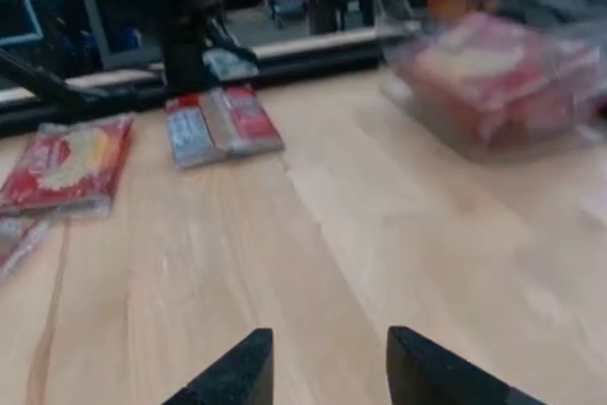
If a push sent the red wrapper @ <518, 82> sliding toward the top red popcorn packet @ <63, 181>, which direction would it head from the camera's viewpoint, right or left? left
To swap the red wrapper @ <518, 82> and the top red popcorn packet @ <63, 181>, which way should someone at the camera slide the top red popcorn packet @ <63, 181>, right or left? right
